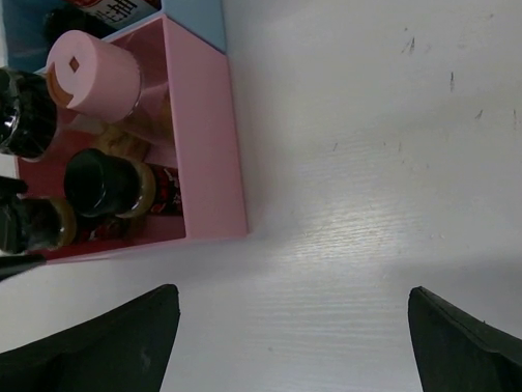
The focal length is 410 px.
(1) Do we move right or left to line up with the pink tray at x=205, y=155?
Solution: left
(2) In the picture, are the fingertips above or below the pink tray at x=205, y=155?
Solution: below
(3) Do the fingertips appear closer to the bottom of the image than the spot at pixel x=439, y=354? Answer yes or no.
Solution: no
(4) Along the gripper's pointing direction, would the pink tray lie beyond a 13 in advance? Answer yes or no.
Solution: no
